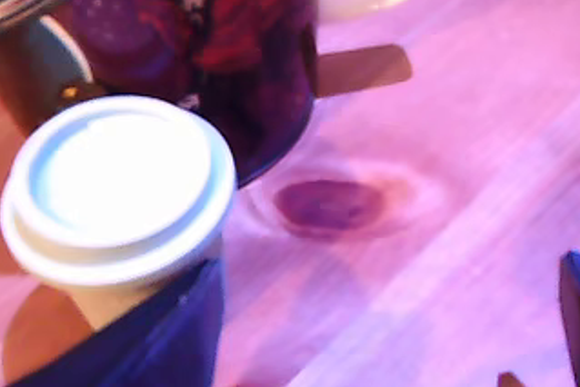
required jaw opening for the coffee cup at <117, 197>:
0.035 m.
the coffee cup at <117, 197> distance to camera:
0.125 m.
